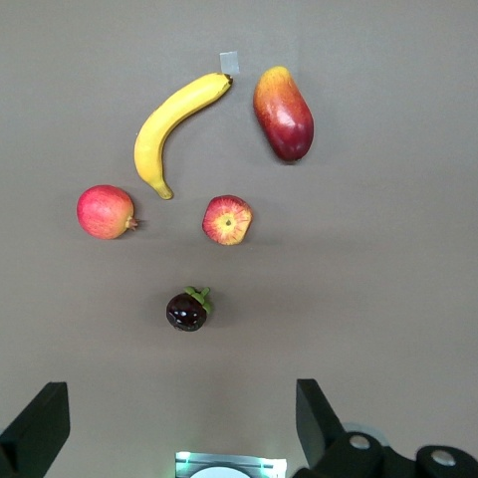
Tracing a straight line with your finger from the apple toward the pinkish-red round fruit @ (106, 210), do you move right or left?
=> Left.
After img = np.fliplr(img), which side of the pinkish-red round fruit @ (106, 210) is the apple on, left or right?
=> Left.
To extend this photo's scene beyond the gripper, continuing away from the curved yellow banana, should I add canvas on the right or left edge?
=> Right.
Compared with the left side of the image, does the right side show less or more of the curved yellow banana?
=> Less.
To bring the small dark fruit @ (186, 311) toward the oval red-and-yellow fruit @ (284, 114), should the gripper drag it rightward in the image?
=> Yes.
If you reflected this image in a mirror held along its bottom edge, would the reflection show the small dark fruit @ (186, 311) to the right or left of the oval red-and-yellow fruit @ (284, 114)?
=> Left.
